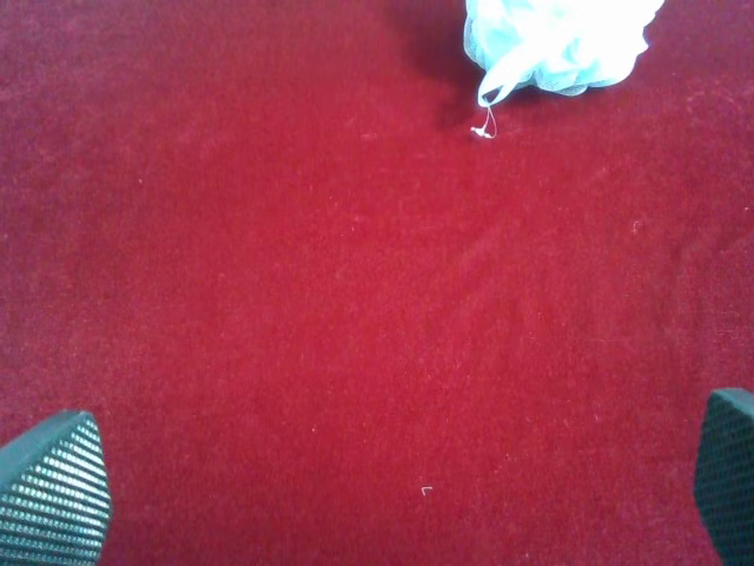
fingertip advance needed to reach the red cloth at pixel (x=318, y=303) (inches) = 11.0
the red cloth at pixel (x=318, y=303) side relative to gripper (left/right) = left
